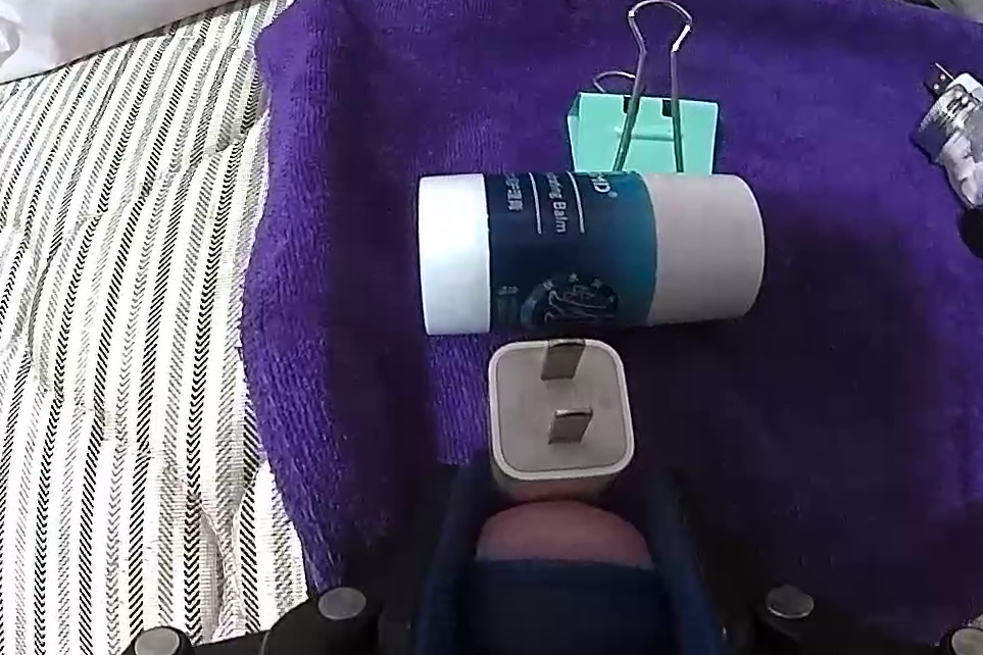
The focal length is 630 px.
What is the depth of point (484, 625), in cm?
9.4
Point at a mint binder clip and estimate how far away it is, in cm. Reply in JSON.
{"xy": [659, 135], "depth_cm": 17.2}
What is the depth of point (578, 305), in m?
0.13
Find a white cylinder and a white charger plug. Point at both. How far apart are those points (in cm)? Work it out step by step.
White cylinder: pixel (557, 250), depth ≈ 12.7 cm
White charger plug: pixel (557, 398), depth ≈ 11.7 cm
Difference across the image ≈ 2.9 cm
Depth difference = 12.7 - 11.7 = 1.0 cm
Straight-line distance = √(difference across the image² + depth difference²) = √(2.9² + 1.0²) = 3.1 cm
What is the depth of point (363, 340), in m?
0.12
